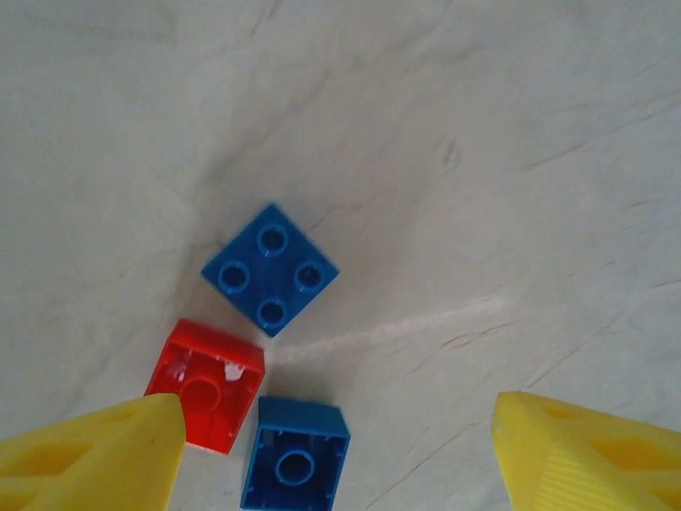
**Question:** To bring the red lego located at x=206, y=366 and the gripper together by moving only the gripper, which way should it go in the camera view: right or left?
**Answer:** Left.

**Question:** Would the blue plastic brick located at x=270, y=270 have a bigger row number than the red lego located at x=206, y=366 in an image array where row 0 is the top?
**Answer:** No.

